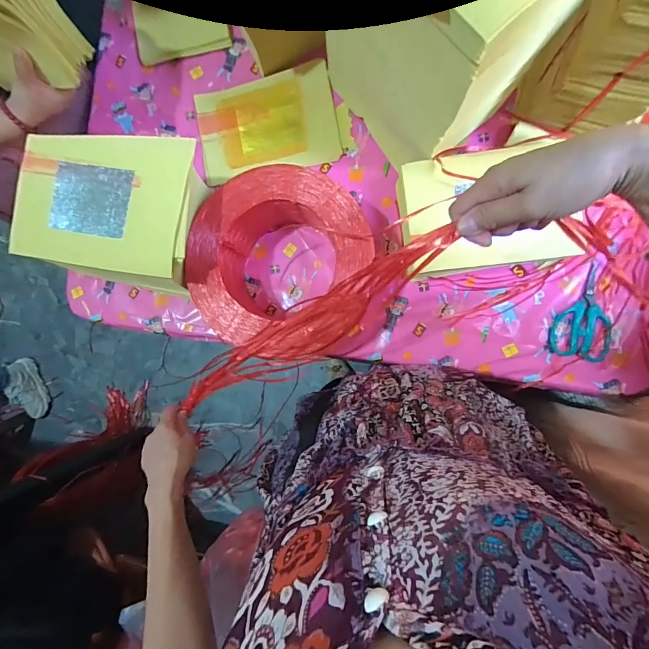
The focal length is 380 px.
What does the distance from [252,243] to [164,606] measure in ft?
1.572

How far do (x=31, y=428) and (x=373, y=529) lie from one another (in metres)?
1.770

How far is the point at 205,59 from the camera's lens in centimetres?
65.7

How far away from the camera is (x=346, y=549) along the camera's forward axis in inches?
8.19

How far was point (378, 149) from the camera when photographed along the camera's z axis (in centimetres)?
62.2

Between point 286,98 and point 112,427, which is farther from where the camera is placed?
point 112,427

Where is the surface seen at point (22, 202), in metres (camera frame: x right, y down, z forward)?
(-0.397, -0.160, 0.493)

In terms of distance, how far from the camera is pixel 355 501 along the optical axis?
0.251 meters

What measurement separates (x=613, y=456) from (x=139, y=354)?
1.450 m

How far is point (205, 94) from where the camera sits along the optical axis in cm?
65.5

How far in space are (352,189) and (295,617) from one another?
58.6 cm

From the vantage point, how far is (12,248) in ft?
1.612

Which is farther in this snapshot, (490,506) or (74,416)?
(74,416)

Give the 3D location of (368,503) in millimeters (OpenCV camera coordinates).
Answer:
(29, 117, 245)

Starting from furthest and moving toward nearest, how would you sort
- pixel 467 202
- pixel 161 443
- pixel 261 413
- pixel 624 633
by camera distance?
pixel 261 413, pixel 161 443, pixel 467 202, pixel 624 633

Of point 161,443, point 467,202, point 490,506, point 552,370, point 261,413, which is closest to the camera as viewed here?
point 490,506

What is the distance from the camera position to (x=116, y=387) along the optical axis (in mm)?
1442

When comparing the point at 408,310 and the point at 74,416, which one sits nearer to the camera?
the point at 408,310

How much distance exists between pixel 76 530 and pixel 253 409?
0.608 m

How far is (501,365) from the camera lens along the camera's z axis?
59.7 centimetres

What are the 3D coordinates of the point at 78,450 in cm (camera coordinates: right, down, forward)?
(-72.9, 37.2, 111.0)

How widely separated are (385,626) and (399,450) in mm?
145

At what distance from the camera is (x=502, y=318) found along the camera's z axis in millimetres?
592
